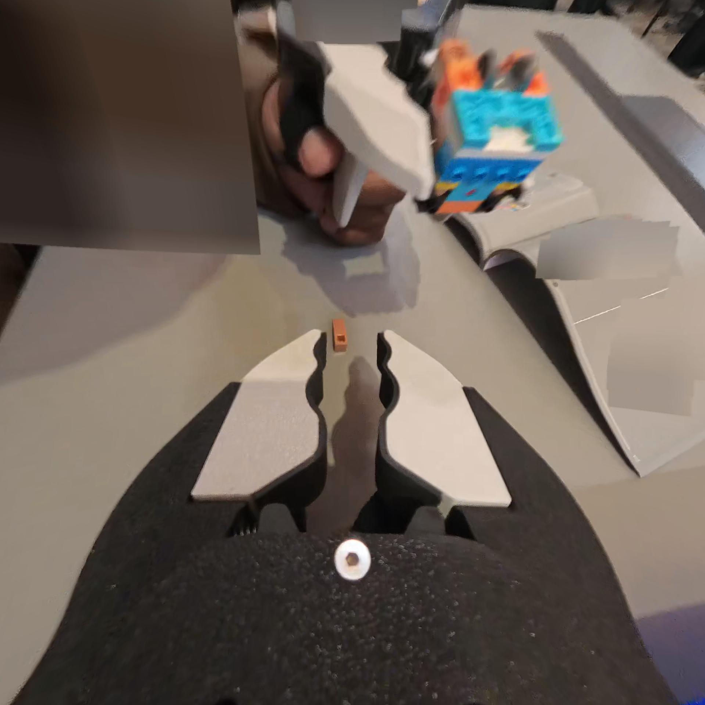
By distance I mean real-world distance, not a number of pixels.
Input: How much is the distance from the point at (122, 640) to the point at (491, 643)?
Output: 5.1 cm
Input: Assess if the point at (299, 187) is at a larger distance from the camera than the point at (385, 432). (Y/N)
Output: Y
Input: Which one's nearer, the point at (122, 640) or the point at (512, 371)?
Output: The point at (122, 640)
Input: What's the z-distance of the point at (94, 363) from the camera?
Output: 18.0 cm
